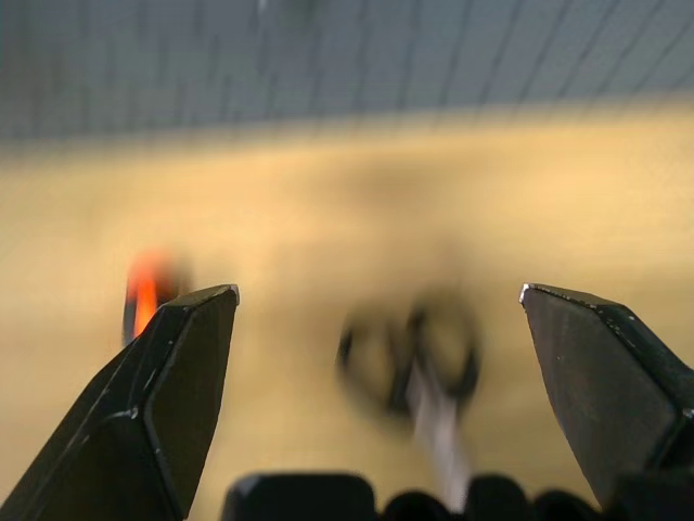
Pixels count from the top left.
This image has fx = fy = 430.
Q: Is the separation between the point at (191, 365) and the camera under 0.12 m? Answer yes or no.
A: Yes
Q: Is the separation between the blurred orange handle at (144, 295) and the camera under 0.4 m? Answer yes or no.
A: Yes
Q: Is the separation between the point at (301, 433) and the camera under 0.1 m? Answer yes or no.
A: No
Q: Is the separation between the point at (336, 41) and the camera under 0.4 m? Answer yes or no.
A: Yes
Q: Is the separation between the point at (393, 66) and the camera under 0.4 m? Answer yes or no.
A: Yes
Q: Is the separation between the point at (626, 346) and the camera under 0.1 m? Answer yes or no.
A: Yes
